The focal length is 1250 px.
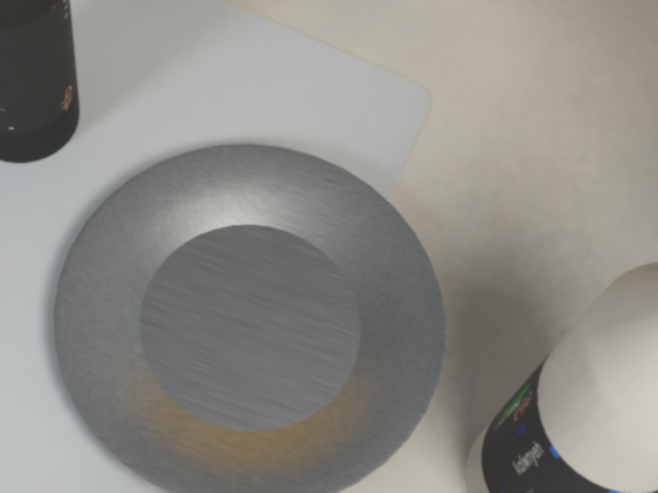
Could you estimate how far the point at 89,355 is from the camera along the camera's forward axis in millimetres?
743

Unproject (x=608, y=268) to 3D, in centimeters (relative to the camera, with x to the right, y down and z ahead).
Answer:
(18.5, 1.5, 83.2)

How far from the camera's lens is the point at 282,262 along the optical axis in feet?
2.611

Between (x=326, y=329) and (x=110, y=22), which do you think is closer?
(x=326, y=329)

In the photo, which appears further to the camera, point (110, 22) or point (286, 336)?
point (110, 22)

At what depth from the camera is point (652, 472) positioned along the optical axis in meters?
0.573

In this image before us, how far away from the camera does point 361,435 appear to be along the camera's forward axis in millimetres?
745

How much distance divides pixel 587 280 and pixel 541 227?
0.151 feet

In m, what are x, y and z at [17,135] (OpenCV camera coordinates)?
(-0.193, -0.069, 0.772)

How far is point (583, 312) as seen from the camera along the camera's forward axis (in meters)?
0.816

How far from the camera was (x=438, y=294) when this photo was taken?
2.573 feet

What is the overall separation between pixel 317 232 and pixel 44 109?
7.38 inches

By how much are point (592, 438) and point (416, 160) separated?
0.317m

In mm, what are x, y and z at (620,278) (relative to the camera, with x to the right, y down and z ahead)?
(130, 14, 563)

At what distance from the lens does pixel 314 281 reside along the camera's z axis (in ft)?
2.603

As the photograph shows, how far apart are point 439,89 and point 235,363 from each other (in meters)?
0.250

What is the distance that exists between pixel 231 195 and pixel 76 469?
19.9 cm

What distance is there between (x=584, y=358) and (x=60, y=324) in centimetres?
33.2

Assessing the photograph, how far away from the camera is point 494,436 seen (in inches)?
27.46

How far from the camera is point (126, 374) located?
0.747 m
